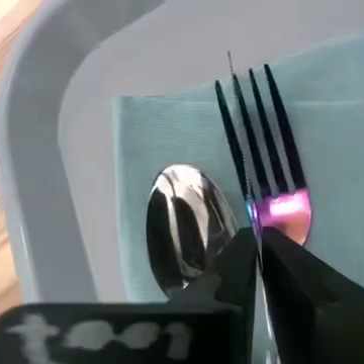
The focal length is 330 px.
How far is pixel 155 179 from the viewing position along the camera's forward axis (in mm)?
135

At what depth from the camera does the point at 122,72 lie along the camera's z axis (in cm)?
16.6

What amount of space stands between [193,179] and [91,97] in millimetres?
79

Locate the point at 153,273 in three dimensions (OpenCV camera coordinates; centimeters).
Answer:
(-1.1, 3.6, 13.0)

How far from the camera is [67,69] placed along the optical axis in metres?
0.18

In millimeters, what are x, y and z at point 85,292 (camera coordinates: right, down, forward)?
(-42, 49, 151)

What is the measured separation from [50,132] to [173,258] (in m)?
0.10

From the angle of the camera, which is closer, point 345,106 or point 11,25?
point 345,106

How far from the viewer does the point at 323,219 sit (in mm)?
112

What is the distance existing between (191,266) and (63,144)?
3.82 inches

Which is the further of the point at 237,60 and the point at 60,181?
the point at 60,181

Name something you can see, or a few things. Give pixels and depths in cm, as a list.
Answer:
- light-teal napkin (362, 152): 11.0 cm
- spoon (184, 223): 12.4 cm
- fork (288, 210): 11.5 cm

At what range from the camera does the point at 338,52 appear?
11.9cm

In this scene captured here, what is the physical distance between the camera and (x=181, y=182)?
12.8cm

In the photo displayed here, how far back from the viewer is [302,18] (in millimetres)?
128

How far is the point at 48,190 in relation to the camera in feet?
0.54

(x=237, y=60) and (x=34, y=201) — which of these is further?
(x=34, y=201)

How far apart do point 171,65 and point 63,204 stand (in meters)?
0.08
